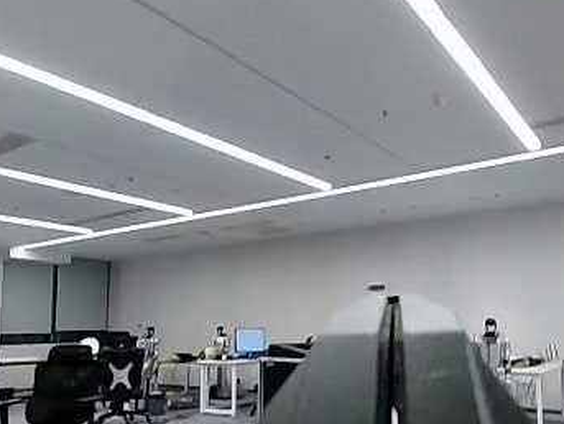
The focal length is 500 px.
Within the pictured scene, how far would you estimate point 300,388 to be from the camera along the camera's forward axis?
7.3cm

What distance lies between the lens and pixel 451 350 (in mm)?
72

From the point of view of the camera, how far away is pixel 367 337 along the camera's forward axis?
0.261ft

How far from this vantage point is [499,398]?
0.211 feet
